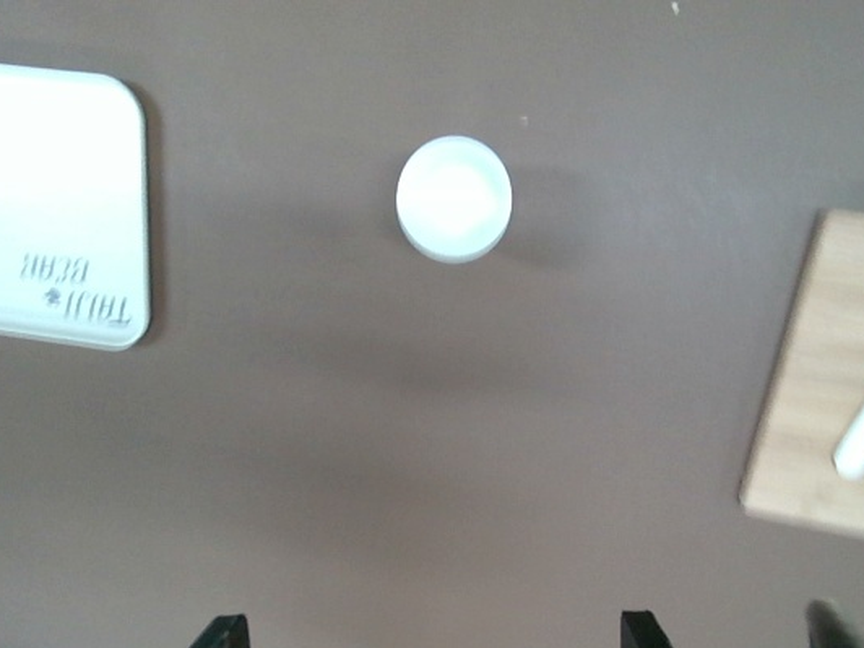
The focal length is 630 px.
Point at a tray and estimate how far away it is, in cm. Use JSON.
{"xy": [41, 203], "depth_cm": 53.2}
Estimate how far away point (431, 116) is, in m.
0.477
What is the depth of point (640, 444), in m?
0.518
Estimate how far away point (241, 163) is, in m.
0.504
